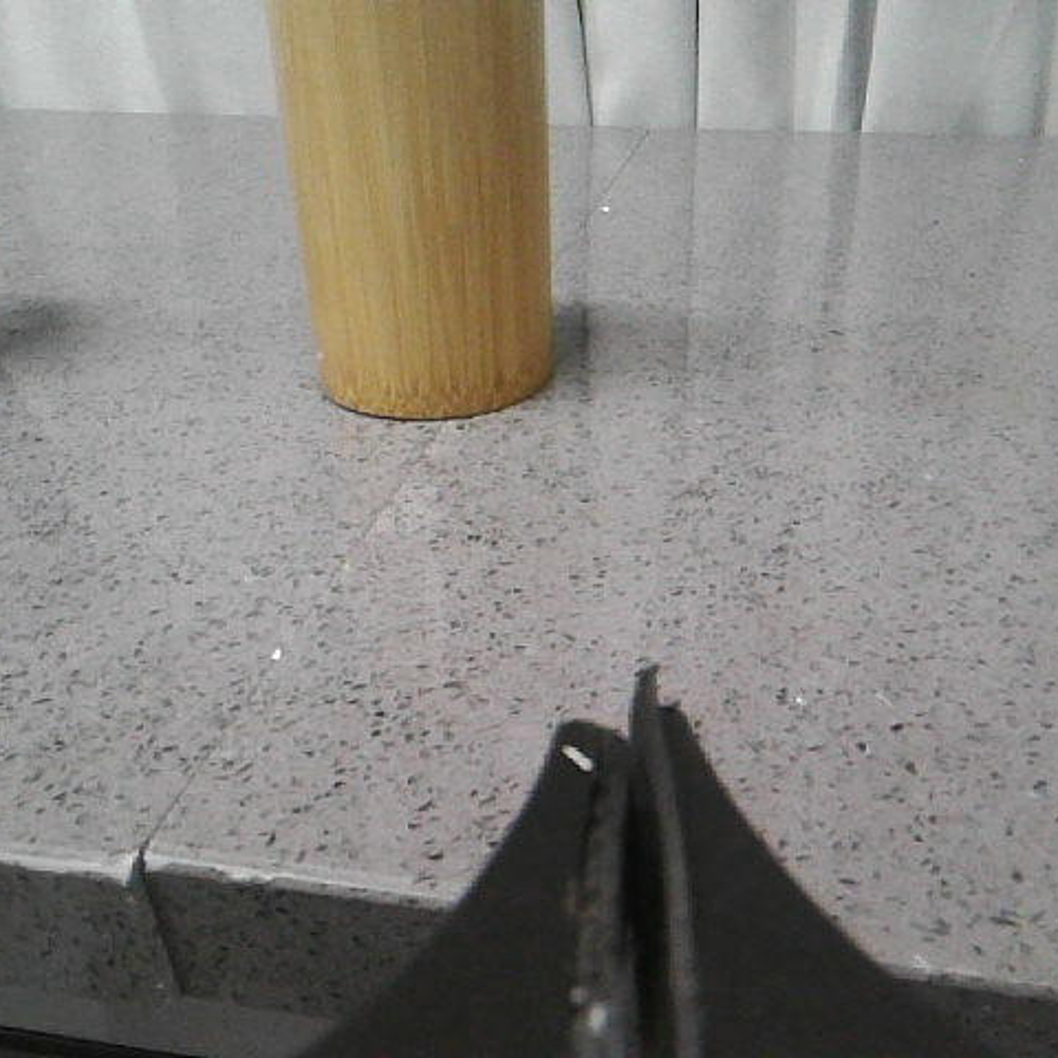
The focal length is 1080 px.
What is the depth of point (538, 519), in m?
0.294
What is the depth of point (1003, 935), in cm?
17.8
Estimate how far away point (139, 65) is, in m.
0.783
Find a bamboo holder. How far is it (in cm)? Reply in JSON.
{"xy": [413, 98], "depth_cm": 30.0}
